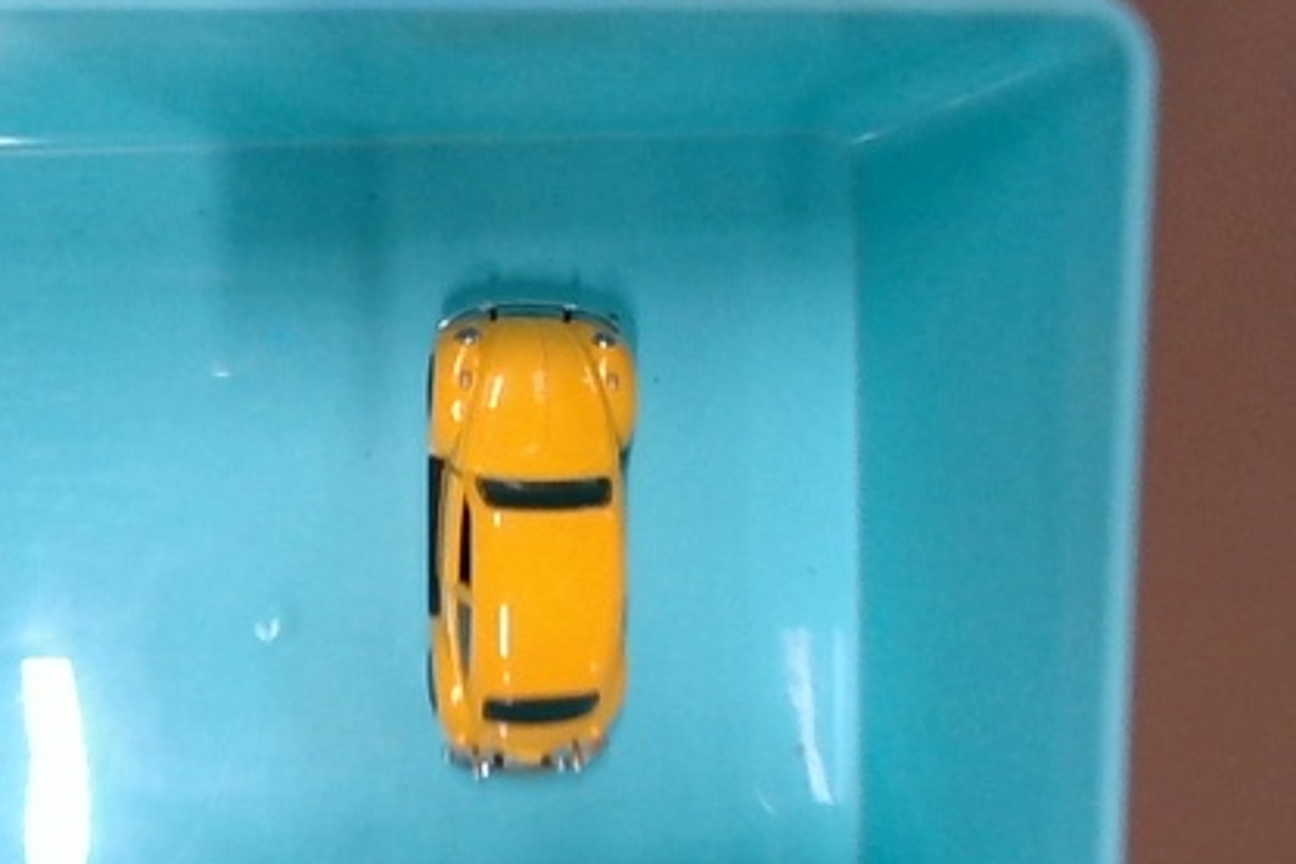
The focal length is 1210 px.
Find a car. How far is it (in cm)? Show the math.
Pixel: (529, 390)
Opposite edges: (531, 306), (531, 769)
Apparent size = 769 - 306 = 463 px
True size ≈ 10.9 cm
Distance = focal length · true size / apparent size = 1210 · 10.9 / 463 = 28.5 cm
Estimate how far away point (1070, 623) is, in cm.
24.7
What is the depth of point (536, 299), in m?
0.293
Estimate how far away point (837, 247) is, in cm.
30.9
